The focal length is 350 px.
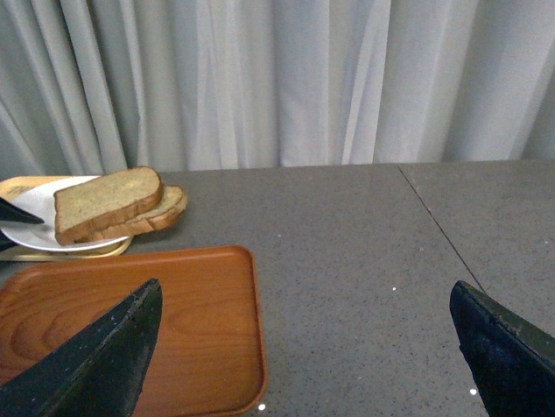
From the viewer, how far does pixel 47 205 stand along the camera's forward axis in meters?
0.556

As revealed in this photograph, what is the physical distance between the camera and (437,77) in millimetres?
603

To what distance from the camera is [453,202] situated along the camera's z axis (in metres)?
0.580

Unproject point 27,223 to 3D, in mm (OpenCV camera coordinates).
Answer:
(-361, 22, 498)

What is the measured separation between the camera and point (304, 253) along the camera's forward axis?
0.475 meters

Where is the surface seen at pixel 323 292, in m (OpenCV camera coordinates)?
(0.055, 0.100, 0.416)

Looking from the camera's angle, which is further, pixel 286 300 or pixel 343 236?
pixel 343 236

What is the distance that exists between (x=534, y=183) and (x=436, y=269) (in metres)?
0.350

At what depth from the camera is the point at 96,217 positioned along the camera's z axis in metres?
0.445

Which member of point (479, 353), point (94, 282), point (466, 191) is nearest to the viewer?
point (479, 353)

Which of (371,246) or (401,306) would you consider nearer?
(401,306)

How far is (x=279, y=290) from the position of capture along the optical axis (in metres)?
0.420

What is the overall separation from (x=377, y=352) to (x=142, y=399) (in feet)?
0.745

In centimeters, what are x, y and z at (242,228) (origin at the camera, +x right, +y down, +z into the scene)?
(-5.3, 3.0, 52.7)

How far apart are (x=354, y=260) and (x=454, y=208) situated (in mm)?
226

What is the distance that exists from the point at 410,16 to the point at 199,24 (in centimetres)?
32.4

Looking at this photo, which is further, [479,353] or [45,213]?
[45,213]

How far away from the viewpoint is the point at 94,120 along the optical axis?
0.624m

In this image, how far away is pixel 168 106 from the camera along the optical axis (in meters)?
0.629

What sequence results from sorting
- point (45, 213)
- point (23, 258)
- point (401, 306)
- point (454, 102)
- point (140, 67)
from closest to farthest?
point (401, 306) < point (23, 258) < point (45, 213) < point (140, 67) < point (454, 102)

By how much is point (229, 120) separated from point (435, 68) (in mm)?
362

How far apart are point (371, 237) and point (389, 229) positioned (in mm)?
36

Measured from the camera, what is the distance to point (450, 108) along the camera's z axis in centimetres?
66.9
